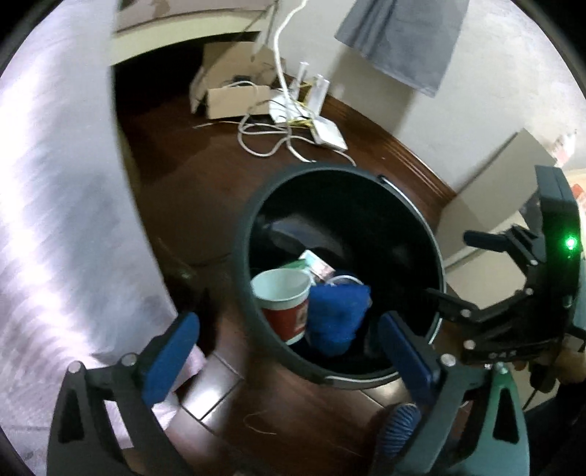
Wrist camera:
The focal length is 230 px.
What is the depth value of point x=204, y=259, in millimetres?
422
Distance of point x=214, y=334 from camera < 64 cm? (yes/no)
Yes.
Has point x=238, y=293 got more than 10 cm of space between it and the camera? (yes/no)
Yes.
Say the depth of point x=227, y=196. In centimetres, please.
49.6
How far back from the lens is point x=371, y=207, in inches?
11.5
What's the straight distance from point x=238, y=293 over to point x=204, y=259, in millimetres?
280
